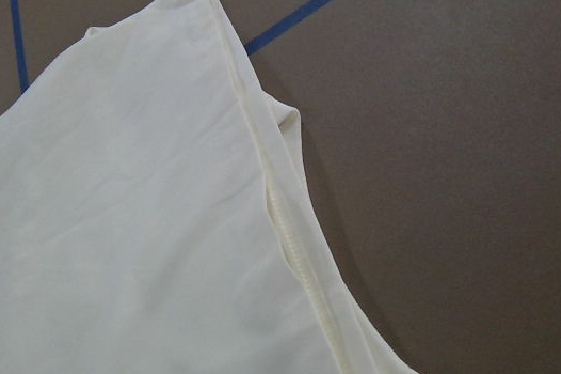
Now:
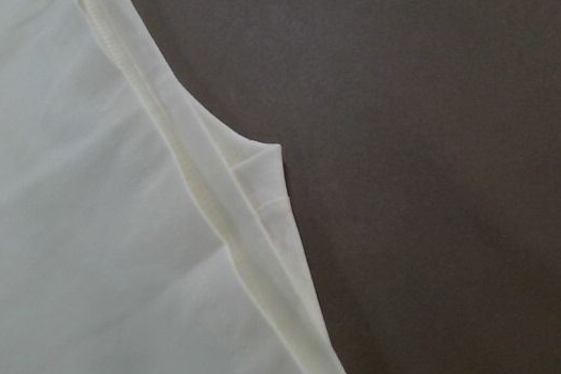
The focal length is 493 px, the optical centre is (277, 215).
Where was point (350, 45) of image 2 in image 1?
[515, 294]
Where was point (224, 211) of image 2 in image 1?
out of view
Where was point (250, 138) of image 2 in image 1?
[409, 365]
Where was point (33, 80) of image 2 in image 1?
[228, 265]
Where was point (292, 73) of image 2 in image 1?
[455, 310]
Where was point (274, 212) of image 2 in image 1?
out of view
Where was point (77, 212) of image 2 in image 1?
out of view
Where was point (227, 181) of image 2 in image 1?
out of view
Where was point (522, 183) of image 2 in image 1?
out of view
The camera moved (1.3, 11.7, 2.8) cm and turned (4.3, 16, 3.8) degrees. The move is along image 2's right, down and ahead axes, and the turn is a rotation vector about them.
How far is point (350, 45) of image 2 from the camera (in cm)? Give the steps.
Same point in image 1: (515, 294)
Lens distortion: small
Corrected for the turn = (515, 294) rotated by (-4.3, -16, -3.8) degrees = (369, 313)
Shift in y = 313 − 45 = 268 px
Pixels from centre = 313 − 215 = 98 px
Depth = (focal length × move down − pixels from centre × move ahead) ÷ shift = (493 × 11.7 − 98 × 2.8) ÷ 268 = (5768.1 − 274.4) ÷ 268 = 5493.7 ÷ 268 = 20.5 cm
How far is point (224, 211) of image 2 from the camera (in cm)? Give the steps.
Same point in image 1: out of view, so can't triangulate
Depth by eye ≈ 18.6 cm
